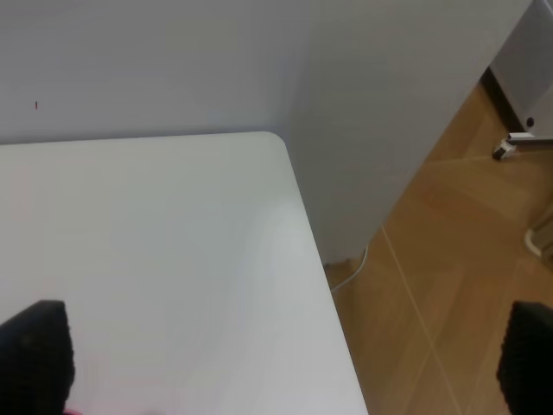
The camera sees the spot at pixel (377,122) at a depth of eighty-three centimetres.
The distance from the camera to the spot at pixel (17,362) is nine centimetres.
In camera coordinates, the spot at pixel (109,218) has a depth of sixty-three centimetres.
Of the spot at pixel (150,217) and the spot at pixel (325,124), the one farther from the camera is the spot at pixel (325,124).
